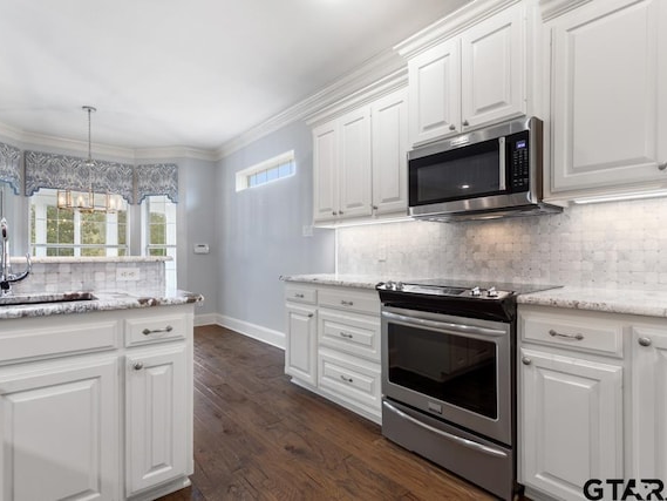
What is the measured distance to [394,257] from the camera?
3.04 meters

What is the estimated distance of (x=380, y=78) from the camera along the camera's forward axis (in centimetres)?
310

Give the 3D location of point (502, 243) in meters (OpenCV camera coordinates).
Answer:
(1.07, -0.04, 2.38)

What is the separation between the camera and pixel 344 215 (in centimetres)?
304

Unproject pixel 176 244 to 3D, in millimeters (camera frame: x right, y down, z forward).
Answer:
(-2399, -90, 5611)

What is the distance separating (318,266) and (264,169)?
1771 millimetres

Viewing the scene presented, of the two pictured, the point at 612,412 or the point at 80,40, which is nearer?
the point at 612,412

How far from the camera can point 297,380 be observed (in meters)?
3.14

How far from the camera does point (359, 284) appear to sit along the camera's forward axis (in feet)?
8.13

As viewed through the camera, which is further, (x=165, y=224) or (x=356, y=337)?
(x=165, y=224)

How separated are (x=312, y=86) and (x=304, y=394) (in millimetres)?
2810

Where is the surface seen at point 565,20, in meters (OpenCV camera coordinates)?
(1.11, -1.10, 1.80)

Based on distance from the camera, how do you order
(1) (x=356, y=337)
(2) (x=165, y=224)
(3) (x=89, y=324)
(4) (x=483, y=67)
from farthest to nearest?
(2) (x=165, y=224) → (1) (x=356, y=337) → (4) (x=483, y=67) → (3) (x=89, y=324)

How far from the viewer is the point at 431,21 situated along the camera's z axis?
258cm

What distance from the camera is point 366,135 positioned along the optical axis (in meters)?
2.86

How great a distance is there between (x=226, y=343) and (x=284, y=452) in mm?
2616

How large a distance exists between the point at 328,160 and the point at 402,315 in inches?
62.7

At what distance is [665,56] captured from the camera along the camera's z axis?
1.54m

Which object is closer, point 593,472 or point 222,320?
point 593,472

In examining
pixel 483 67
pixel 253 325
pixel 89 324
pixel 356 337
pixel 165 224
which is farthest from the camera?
pixel 165 224

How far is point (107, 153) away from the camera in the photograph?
18.0 feet

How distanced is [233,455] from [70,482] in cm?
84

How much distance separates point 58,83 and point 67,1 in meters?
1.48
